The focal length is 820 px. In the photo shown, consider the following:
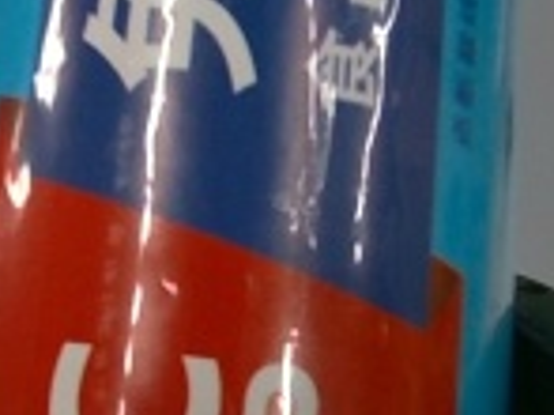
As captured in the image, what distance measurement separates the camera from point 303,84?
0.071 metres

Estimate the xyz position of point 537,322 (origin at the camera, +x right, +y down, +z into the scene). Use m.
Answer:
(0.025, 0.012, 0.091)

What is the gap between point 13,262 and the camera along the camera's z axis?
6.5cm

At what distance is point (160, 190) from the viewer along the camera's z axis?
0.218ft

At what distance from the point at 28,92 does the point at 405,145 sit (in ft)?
0.106

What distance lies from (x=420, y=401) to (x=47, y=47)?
1.70 inches

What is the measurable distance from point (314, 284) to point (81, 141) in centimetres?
2.2

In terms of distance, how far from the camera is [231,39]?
70mm

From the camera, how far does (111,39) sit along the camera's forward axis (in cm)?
6.9

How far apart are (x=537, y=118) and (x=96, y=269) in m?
0.203

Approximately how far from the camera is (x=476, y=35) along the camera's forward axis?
3.14 inches

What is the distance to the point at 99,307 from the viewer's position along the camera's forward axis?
0.064 metres

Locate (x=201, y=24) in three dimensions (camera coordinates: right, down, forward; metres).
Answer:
(-0.006, -0.015, 0.070)

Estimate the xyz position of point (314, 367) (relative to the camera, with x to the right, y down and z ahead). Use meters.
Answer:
(0.003, 0.013, 0.067)

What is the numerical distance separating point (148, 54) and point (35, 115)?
0.42 inches

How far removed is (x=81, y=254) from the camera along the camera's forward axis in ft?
0.213

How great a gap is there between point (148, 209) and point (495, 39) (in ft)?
0.120

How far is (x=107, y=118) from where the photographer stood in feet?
0.221
